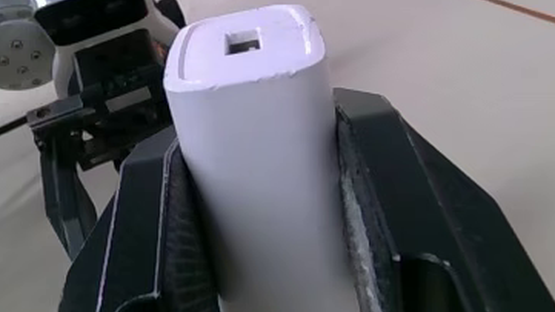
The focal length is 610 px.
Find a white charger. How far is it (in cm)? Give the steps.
Location: (246, 83)
Edge pixels: (200, 195), (338, 173)
Apparent size = sqrt((338 - 200)^2 + (195 - 173)^2) = 140 px
Real size ≈ 1.9 cm
Distance from the camera = focal length * real size / apparent size = 610 * 1.9 / 140 = 8.3 cm
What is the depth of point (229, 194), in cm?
8.1
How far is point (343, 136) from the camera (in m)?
0.080
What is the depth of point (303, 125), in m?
0.079
